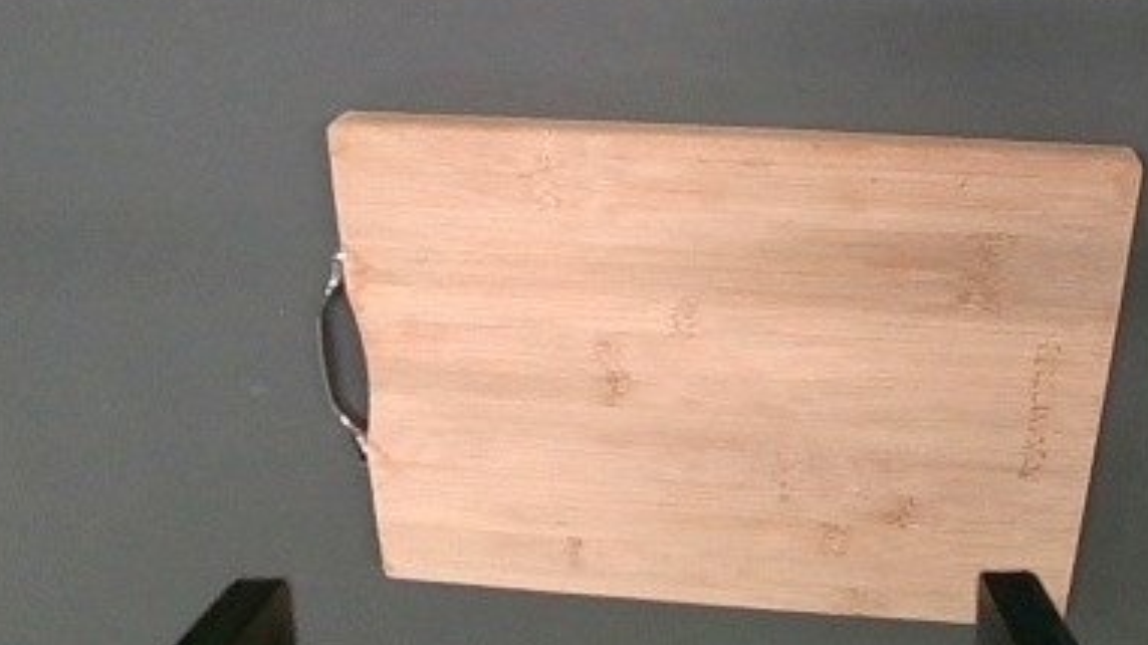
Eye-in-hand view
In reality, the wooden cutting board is 32.2 cm wide.
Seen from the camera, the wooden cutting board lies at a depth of 50.6 cm.
